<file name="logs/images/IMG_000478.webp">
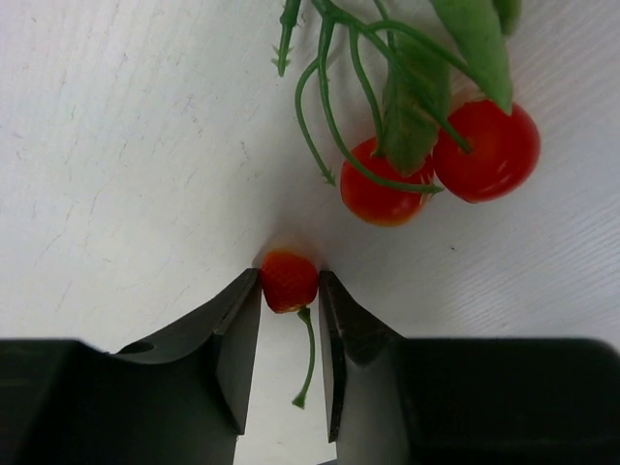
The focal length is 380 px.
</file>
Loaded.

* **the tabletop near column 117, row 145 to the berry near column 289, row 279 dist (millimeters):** 70
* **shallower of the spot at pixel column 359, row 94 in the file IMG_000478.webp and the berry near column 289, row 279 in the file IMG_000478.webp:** spot at pixel column 359, row 94 in the file IMG_000478.webp
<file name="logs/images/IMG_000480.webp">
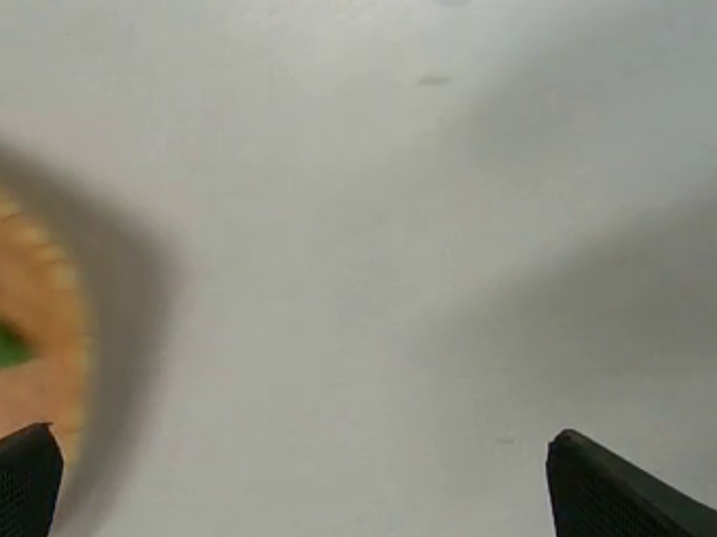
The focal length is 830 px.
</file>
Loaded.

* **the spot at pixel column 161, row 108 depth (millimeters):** 270
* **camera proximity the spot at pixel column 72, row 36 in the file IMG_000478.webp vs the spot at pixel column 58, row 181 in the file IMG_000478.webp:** spot at pixel column 72, row 36 in the file IMG_000478.webp
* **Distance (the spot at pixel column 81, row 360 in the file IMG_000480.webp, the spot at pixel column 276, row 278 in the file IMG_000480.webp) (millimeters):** 85
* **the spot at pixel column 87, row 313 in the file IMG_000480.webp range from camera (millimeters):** 314
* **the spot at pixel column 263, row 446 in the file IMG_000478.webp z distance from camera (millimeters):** 289
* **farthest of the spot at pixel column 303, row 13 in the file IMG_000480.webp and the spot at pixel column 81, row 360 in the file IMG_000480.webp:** spot at pixel column 81, row 360 in the file IMG_000480.webp
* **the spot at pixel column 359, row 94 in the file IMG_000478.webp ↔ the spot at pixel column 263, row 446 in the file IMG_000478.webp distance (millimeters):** 279
